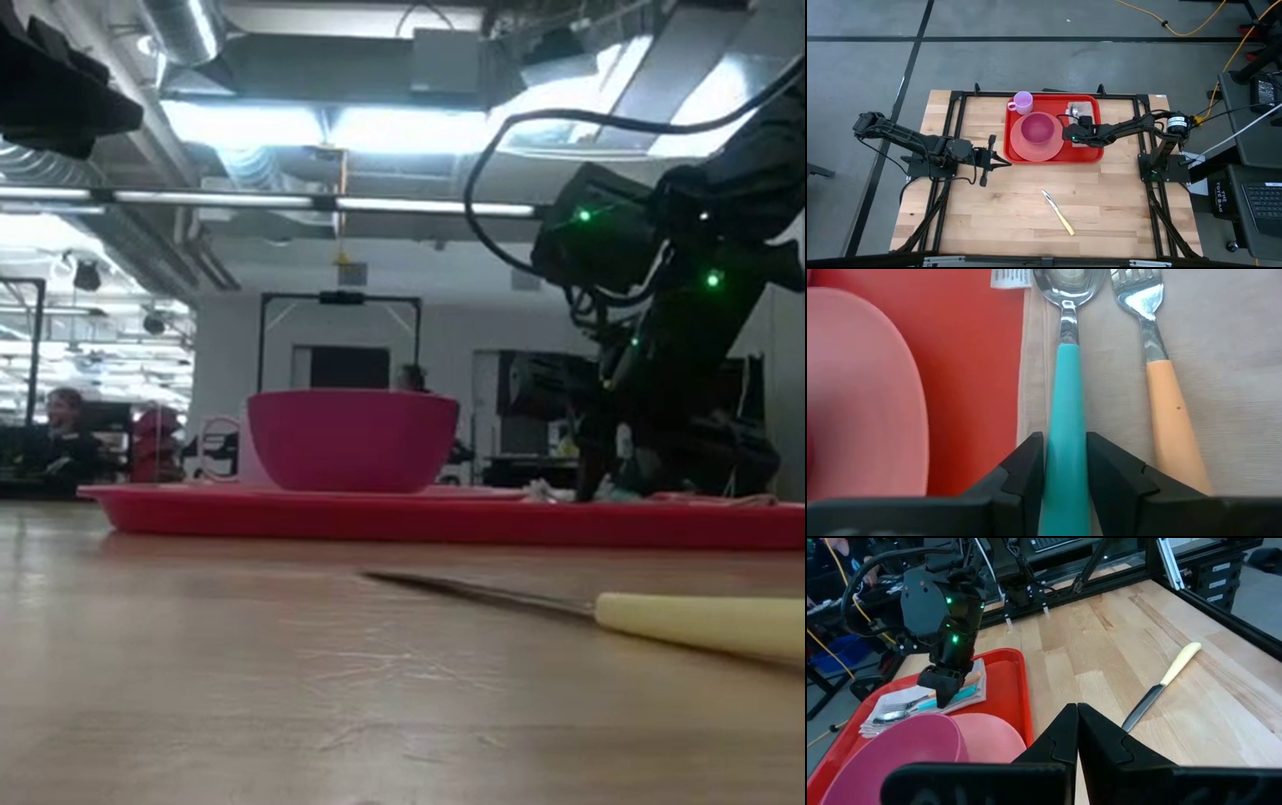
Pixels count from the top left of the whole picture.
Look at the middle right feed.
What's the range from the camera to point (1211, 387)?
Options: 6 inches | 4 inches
4 inches
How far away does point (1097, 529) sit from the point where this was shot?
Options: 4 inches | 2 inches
4 inches
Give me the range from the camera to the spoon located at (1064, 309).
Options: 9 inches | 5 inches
5 inches
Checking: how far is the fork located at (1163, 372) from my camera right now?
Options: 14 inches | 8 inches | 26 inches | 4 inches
4 inches
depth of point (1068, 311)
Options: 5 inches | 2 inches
5 inches
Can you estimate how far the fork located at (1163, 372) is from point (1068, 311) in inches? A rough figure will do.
2 inches
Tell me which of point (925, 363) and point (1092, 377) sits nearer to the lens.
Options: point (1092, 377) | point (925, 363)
point (1092, 377)
